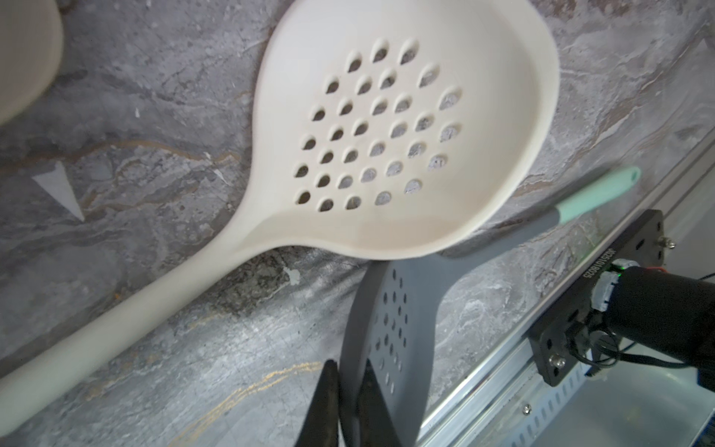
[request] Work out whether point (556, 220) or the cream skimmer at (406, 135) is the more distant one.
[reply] point (556, 220)
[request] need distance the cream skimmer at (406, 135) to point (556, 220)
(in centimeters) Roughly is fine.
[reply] approximately 16 cm
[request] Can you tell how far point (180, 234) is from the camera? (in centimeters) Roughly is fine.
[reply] approximately 11 cm
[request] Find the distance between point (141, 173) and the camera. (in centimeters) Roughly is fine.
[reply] approximately 10 cm
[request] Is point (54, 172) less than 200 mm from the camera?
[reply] yes
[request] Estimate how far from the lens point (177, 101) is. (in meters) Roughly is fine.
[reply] approximately 0.10 m
